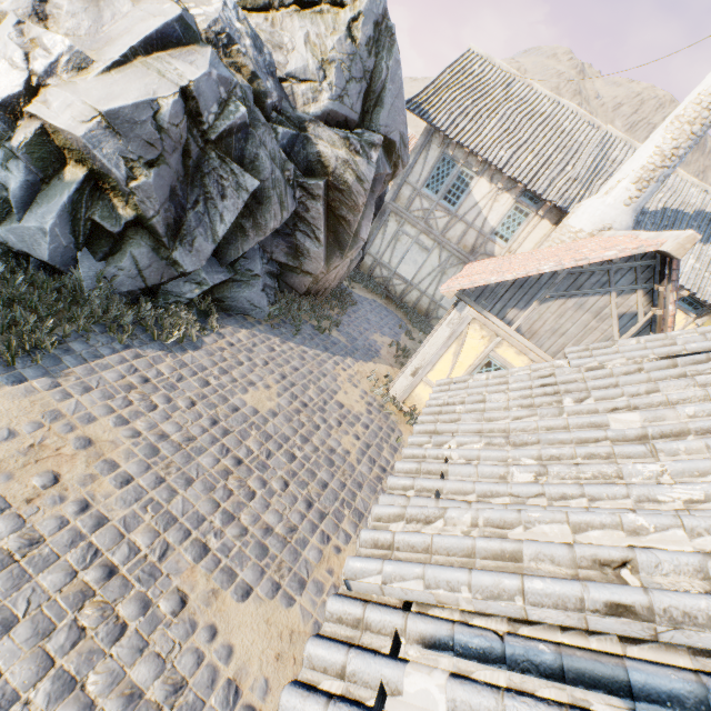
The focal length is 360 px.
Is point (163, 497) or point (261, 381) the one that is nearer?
point (163, 497)

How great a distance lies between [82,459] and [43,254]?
3.80 meters

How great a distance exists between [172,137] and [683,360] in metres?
7.74

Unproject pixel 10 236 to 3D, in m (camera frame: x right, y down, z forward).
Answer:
(-5.68, -1.97, 5.85)

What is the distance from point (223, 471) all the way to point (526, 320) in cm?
620

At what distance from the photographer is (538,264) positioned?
7.06 m

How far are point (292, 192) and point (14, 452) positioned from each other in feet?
22.6

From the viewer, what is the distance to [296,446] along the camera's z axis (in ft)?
20.5

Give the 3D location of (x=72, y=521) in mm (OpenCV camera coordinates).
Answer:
(-3059, 1797, 3846)

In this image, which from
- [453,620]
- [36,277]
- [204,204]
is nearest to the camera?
[453,620]

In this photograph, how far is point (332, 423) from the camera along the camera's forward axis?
715 cm

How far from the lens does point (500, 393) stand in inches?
128

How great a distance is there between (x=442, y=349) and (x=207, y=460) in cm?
524

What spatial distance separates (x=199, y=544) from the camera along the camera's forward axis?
4.30 m

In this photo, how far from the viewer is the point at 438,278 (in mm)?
13789

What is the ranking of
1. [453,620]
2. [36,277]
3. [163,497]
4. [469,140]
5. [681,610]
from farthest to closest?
[469,140], [36,277], [163,497], [453,620], [681,610]

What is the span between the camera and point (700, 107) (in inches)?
354

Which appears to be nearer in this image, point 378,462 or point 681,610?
point 681,610

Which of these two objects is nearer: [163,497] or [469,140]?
[163,497]

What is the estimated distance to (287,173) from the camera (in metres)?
8.09

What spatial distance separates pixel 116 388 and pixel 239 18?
26.2ft

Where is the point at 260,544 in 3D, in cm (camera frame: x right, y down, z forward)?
(-125, 249, 466)

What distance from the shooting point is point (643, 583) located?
129cm
